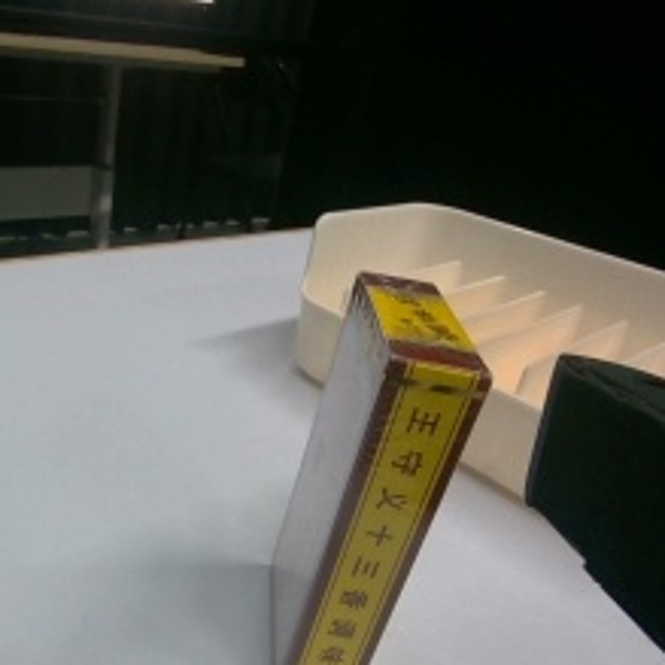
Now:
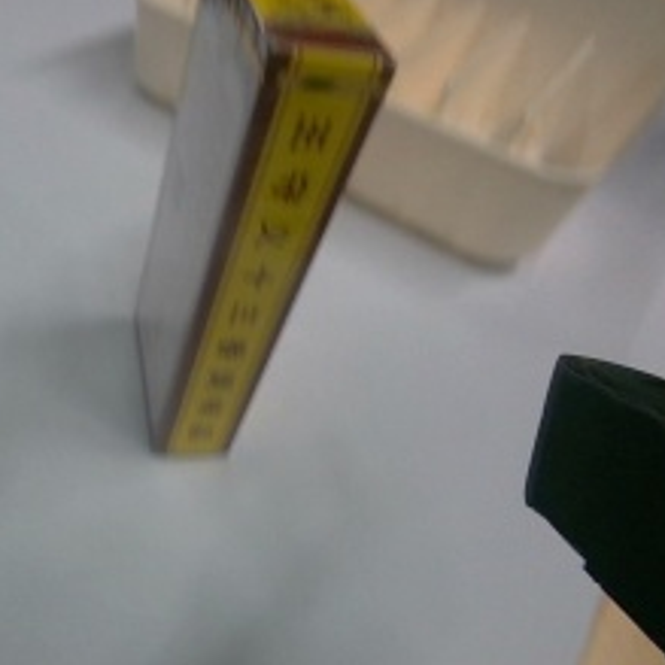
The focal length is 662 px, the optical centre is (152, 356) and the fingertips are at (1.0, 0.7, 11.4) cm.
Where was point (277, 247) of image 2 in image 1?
[397, 512]
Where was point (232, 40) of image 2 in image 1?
[365, 347]
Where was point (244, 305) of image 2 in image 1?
[367, 559]
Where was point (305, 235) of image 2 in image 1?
[421, 504]
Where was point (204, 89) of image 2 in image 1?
[343, 379]
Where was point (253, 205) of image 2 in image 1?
[376, 473]
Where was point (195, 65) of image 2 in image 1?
[339, 360]
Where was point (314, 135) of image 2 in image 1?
[426, 424]
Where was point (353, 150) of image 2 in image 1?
[460, 439]
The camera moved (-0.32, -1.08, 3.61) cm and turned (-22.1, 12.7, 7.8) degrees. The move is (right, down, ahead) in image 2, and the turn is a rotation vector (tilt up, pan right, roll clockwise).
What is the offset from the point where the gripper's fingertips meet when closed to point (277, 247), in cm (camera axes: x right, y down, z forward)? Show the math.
Same point in image 1: (397, 512)
Lens distortion: small
Without the rotation = (397, 512) rotated by (22.1, -12.7, -7.8) degrees = (239, 228)
Disparity in x = 239 - 277 = -38 px
Pixels from centre = 239 - 152 = 87 px
Depth = (focal length · move right - pixels from centre · move ahead) / disparity = (662 · (-0.32) - 87 · 3.61) / (-38) = (-211.84 - 314.07) / (-38) = -525.91 / (-38) = 13.8 cm
Right of the camera = (x - centre x) · depth / focal length = (277 - 152) · 13.8 / 662 = 2.6 cm
Down from the camera = (y - centre y) · depth / focal length = (247 - 356) · 13.8 / 662 = -2.3 cm
From the fingertips = (right, down, depth) - fingertips = (2.6, -2.3, 13.8) - (1.0, 0.7, 11.4) = (1.6, -3.0, 2.4) cm
Between the fingers? no
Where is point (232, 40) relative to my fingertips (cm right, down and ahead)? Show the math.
Same point in image 1: (365, 347)
Lens distortion: small
Without the rotation = (365, 347) rotated by (22.1, -12.7, -7.8) degrees = (201, 62)
Disparity in x = 201 - 232 = -31 px
Pixels from centre = 201 - 152 = 49 px
Depth = (focal length · move right - pixels from centre · move ahead) / disparity = (662 · (-0.32) - 49 · 3.61) / (-31) = (-211.84 - 176.89) / (-31) = -388.73 / (-31) = 12.5 cm
Right of the camera = (x - centre x) · depth / focal length = (232 - 152) · 12.5 / 662 = 1.5 cm
Down from the camera = (y - centre y) · depth / focal length = (40 - 356) · 12.5 / 662 = -6.0 cm
From the fingertips = (right, down, depth) - fingertips = (1.5, -6.0, 12.5) - (1.0, 0.7, 11.4) = (0.5, -6.7, 1.1) cm
Between the fingers? no
